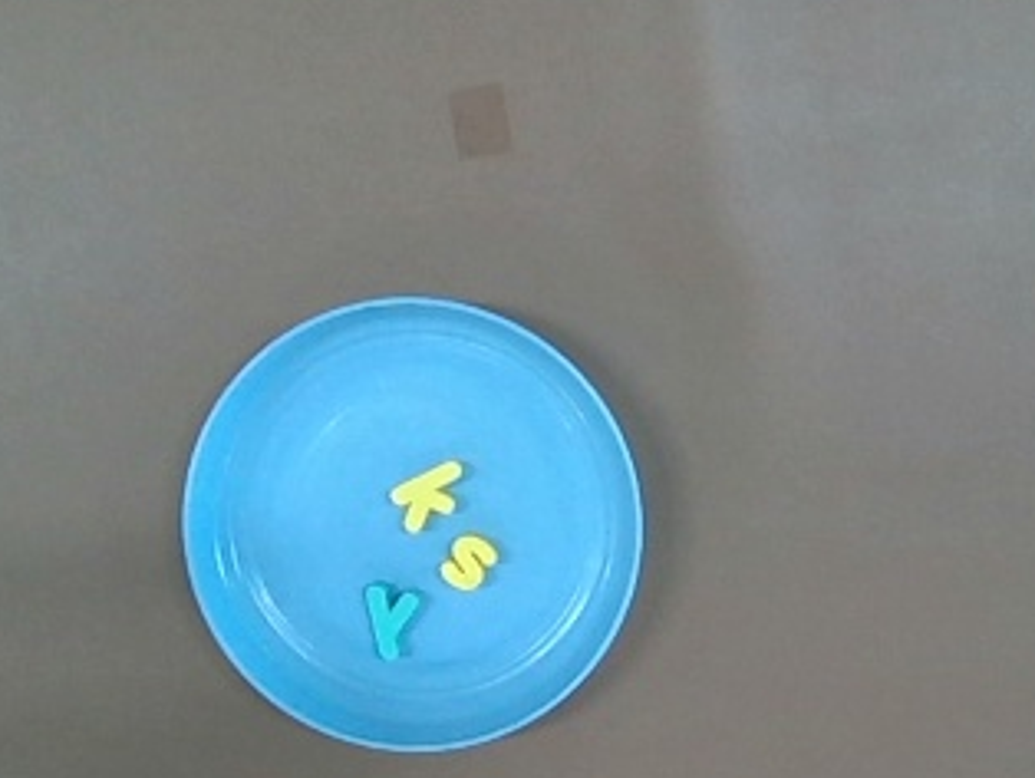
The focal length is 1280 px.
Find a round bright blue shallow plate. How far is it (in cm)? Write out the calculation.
Location: (387, 390)
Endpoints: (186, 524), (641, 524)
Size in pixels = 641 − 186 = 455 px
Real size ≈ 19.6 cm
Distance = focal length × real size / size in pixels = 1280 × 19.6 / 455 = 55.1 cm
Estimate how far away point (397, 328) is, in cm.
55.3
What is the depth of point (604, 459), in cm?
55.6
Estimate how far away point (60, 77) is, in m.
0.55
